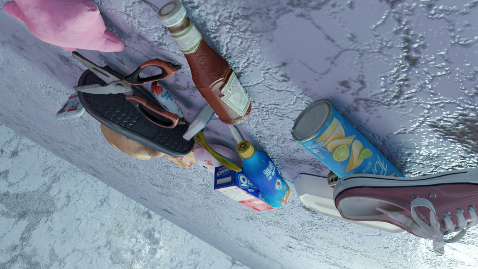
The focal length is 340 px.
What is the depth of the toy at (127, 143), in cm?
86.9
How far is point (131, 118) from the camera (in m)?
0.681
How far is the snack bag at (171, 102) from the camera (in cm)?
65.8
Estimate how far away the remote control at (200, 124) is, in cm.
67.4
